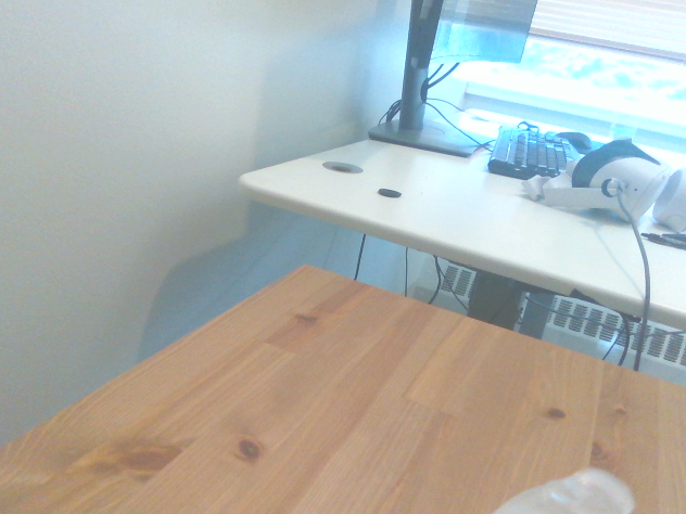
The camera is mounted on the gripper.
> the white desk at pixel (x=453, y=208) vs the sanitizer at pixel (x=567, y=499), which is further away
The white desk is further.
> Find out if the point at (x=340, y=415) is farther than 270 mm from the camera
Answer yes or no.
Yes
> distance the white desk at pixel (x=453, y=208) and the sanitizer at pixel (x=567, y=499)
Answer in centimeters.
Estimated: 65.1 cm.
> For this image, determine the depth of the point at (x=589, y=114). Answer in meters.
Depth: 2.309 m.
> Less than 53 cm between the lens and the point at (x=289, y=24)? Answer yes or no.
No
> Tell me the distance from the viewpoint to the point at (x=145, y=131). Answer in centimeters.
Roughly 88.3 cm from the viewpoint.
